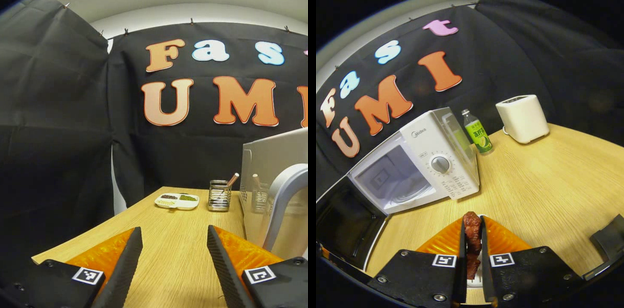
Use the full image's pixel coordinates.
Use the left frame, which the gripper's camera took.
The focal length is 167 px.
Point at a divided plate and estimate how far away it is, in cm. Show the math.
Position in the image: (176, 200)
Edge pixels: (154, 200), (199, 202)
Size in the image = sqrt((199 - 154)^2 + (202 - 200)^2) = 45 px
Physical size ≈ 17.1 cm
Depth = focal length * physical size / size in the image = 167 * 17.1 / 45 = 63.5 cm
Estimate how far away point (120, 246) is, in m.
0.109
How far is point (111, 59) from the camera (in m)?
0.990
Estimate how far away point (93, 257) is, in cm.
8.7
